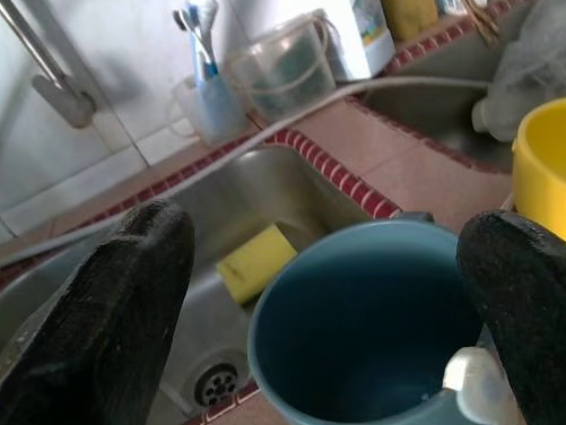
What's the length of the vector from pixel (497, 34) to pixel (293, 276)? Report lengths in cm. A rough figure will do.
56 centimetres

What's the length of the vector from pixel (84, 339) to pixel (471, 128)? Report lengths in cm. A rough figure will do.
64 centimetres

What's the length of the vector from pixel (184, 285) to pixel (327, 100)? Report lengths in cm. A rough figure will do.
46 centimetres

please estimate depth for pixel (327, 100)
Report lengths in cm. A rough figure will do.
53 centimetres

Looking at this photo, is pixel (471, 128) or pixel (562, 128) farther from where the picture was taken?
pixel (471, 128)

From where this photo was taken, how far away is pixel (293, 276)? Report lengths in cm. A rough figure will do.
18 centimetres

